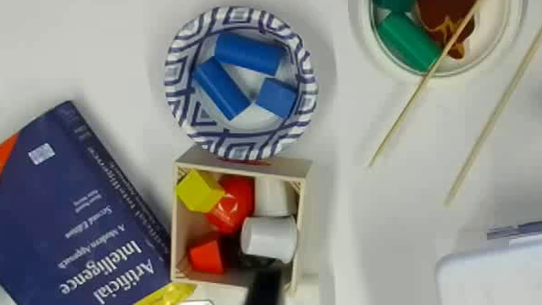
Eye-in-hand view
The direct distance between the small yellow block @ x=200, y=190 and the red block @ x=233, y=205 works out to 1.6 in.
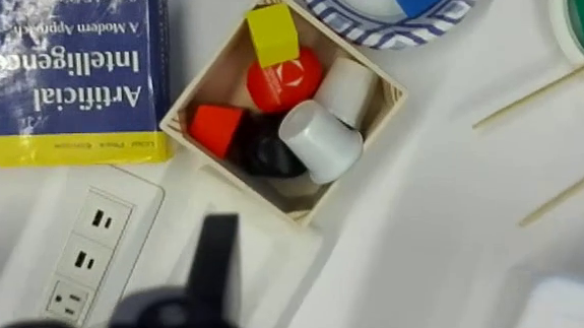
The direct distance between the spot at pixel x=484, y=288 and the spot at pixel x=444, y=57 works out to 7.8 in.
